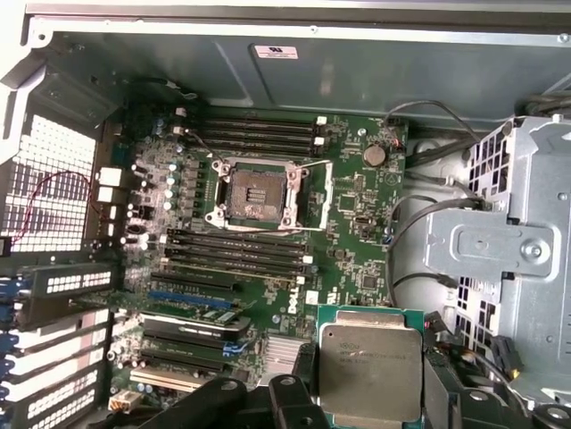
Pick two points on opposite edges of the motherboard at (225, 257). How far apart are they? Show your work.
Real span ≈ 28.3 cm
Edges: (121, 248), (383, 272)
Apparent span = √((383 - 121)² + (272 - 248)²) = 263 px
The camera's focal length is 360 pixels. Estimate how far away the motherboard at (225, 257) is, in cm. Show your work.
Depth = focal length · real span / apparent span = 360 · 28.3 / 263 = 38.7 cm
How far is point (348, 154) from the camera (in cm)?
36.3
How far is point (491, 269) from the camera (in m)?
0.26
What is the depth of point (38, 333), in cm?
29.3
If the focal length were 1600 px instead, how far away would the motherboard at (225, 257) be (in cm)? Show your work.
Depth = focal length · real span / apparent span = 1600 · 28.3 / 263 = 172.2 cm
